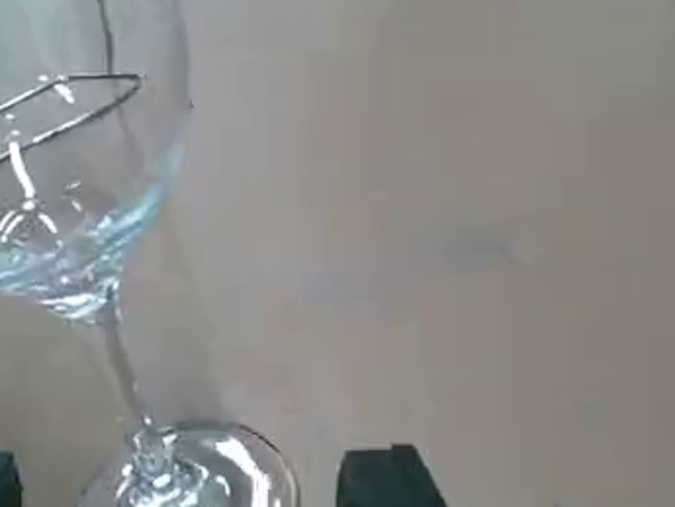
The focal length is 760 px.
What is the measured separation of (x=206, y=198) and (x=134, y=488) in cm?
17.1

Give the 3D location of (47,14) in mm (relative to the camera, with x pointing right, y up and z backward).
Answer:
(-46, 38, -115)

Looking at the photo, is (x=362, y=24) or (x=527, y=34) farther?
(x=362, y=24)

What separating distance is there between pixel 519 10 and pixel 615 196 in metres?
0.22

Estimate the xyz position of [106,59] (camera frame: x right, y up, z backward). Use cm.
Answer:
(-4.0, 3.3, -12.6)

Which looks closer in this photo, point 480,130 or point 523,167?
point 523,167

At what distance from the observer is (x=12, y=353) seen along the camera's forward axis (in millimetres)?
292

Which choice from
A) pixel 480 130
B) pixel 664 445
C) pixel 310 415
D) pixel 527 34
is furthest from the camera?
pixel 527 34

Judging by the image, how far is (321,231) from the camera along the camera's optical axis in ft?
1.08

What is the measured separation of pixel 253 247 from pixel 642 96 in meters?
0.20

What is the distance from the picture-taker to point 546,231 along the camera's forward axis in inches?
12.08

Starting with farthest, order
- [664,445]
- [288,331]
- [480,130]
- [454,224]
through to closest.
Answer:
[480,130] > [454,224] > [288,331] > [664,445]

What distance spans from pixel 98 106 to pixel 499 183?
0.24 meters

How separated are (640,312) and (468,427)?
75 mm

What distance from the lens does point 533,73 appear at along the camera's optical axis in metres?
0.42

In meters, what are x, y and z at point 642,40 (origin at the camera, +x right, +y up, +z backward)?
(0.162, 0.115, -0.429)

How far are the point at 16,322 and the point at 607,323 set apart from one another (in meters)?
0.23

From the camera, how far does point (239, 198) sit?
0.36m

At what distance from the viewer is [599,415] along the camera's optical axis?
0.23 meters

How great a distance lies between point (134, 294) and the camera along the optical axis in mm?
312

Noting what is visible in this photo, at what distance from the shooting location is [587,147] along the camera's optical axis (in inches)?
13.88

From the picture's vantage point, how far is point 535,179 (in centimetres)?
33.9

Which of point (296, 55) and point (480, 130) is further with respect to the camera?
point (296, 55)
